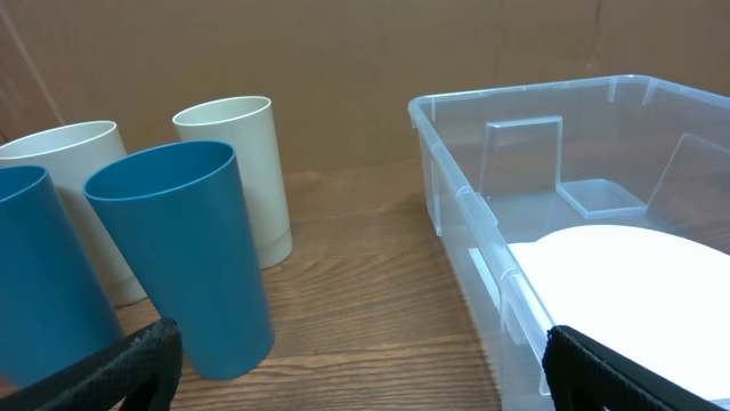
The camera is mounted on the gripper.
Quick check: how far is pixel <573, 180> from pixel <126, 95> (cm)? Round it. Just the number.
64
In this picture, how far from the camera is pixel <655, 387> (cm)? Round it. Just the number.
6
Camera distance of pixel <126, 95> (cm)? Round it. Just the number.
54
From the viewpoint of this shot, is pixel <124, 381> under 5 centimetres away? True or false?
False
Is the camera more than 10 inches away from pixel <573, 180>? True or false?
True
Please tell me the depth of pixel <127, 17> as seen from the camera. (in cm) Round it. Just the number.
49
